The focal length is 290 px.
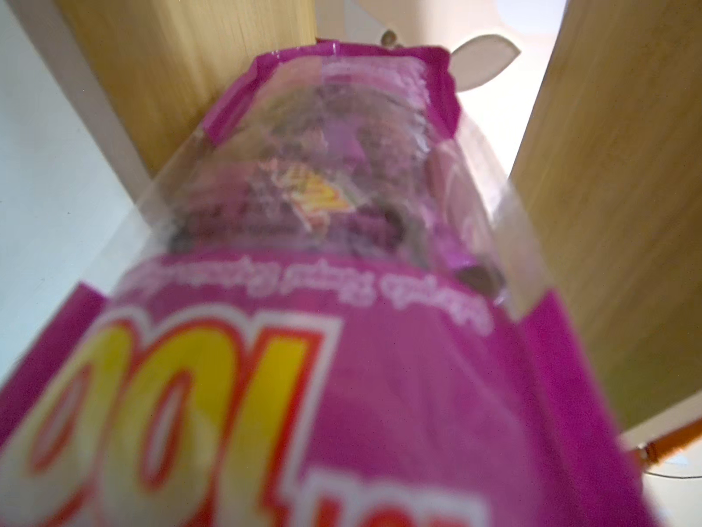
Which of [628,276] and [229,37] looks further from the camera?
[628,276]

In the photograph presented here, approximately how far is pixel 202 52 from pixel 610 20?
7.76 inches

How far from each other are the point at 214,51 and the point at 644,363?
19.5 cm

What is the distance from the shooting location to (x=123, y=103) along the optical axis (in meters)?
0.066

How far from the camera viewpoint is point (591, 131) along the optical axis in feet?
0.547

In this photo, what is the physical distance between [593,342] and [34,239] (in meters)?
0.326

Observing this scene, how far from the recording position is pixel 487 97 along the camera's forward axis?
13.40 inches

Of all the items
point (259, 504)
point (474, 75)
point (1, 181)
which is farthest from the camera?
point (474, 75)

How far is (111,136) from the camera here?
0.068 meters

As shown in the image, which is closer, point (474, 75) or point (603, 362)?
point (603, 362)

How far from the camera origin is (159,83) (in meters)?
0.076

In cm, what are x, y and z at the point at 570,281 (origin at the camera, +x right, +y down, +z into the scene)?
(12.0, 0.9, 17.3)

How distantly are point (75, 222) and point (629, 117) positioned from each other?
33.2 centimetres

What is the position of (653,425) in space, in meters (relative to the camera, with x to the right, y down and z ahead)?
(0.115, 0.058, 0.122)

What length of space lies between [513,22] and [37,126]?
416 mm

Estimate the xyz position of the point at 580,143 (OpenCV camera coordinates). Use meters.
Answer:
(0.127, -0.063, 0.174)

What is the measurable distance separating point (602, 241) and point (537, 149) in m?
0.097

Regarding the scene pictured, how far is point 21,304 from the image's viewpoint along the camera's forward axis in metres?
0.168

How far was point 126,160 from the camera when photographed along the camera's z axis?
0.236ft

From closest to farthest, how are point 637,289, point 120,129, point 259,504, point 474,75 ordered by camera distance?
point 259,504
point 120,129
point 637,289
point 474,75

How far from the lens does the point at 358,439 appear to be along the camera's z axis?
0.139 feet

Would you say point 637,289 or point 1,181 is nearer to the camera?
point 637,289

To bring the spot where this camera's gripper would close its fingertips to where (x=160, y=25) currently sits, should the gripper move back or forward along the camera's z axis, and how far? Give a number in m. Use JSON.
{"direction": "back", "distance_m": 0.020}

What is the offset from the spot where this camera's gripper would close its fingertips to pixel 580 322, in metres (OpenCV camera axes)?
(0.126, -0.022, 0.068)

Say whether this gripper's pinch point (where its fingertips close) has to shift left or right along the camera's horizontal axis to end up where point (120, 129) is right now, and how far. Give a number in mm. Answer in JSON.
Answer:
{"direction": "left", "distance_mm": 48}

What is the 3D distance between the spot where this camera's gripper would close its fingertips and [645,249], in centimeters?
14.3

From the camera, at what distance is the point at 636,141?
0.137 meters
